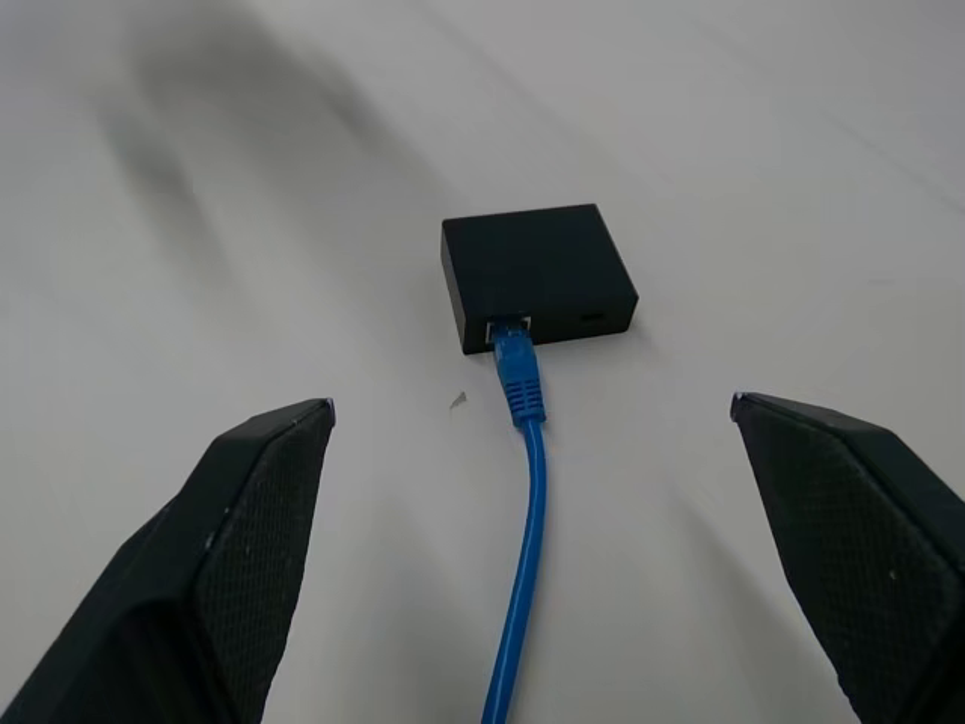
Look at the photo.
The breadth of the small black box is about 57 mm.
